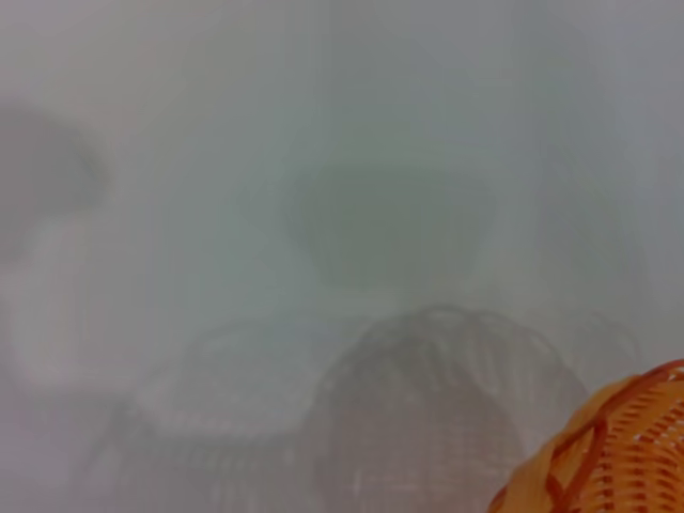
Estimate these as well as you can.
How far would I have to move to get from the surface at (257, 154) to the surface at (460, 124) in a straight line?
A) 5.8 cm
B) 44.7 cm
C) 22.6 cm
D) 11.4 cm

D)

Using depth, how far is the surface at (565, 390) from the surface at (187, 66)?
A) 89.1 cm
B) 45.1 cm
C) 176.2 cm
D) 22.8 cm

D)

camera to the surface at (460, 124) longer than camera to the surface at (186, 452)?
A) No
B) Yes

B)

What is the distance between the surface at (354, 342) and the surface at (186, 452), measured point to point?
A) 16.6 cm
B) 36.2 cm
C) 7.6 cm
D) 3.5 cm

C)

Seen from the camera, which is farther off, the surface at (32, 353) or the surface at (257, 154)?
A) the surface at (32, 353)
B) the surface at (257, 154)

B)

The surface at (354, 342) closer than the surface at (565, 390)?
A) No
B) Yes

B)

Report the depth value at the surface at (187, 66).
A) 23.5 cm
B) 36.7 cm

A)

